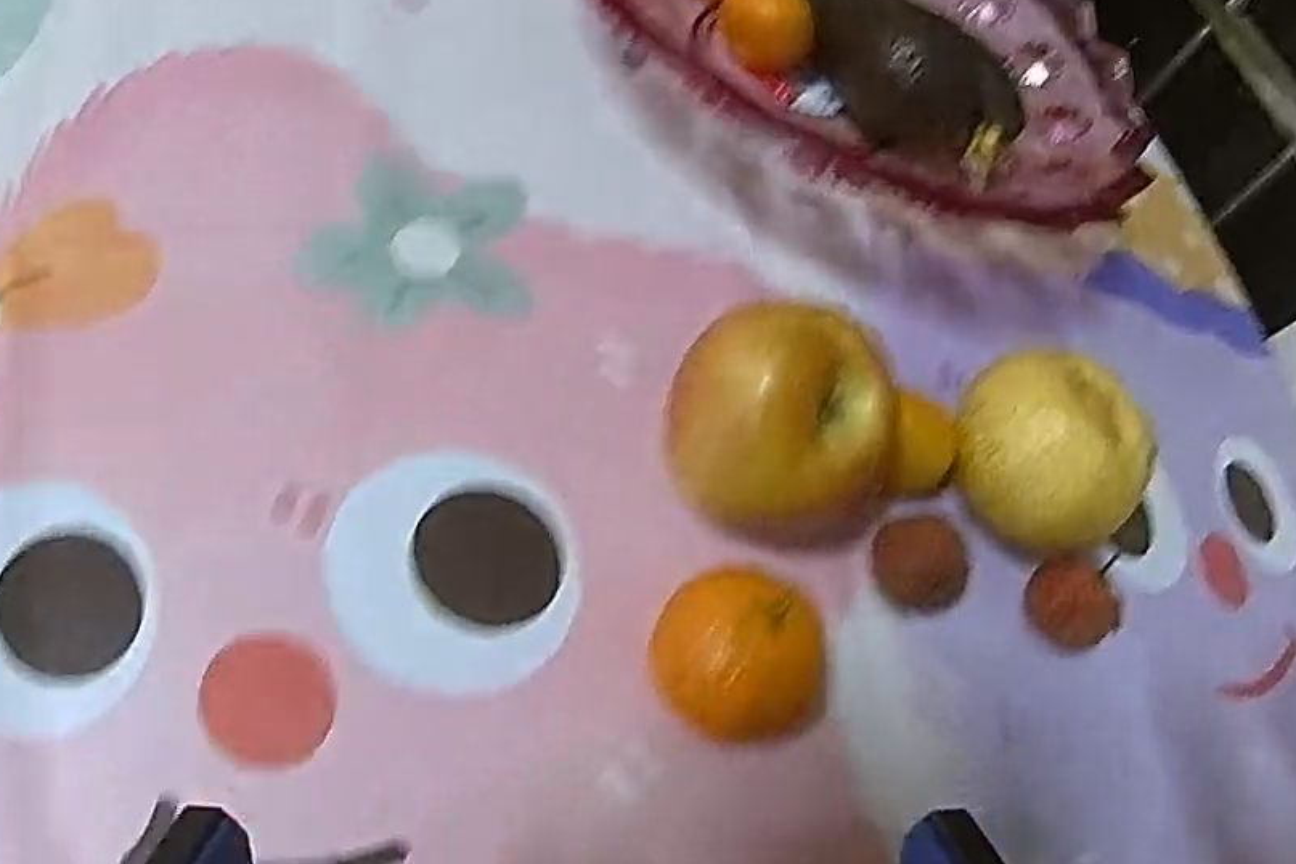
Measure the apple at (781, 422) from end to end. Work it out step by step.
Real size ~ 5.9 cm
Opposite edges: (781, 301), (781, 527)
Apparent size = 527 - 301 = 226 px
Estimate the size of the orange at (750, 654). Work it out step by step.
Real size ~ 4.4 cm
Opposite edges: (648, 654), (824, 654)
Apparent size = 824 - 648 = 176 px
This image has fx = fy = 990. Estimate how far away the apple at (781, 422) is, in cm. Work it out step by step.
Distance = focal length * real size / apparent size = 990 * 5.9 / 226 = 25.8 cm
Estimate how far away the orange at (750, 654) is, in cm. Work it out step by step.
Distance = focal length * real size / apparent size = 990 * 4.4 / 176 = 24.8 cm
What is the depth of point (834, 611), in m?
0.284
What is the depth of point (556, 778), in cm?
24.5
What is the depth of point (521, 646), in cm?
25.5
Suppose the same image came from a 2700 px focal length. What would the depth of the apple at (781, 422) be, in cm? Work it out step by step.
Distance = focal length * real size / apparent size = 2700 * 5.9 / 226 = 70.5 cm
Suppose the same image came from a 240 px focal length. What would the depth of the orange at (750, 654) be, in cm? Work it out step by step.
Distance = focal length * real size / apparent size = 240 * 4.4 / 176 = 6.0 cm
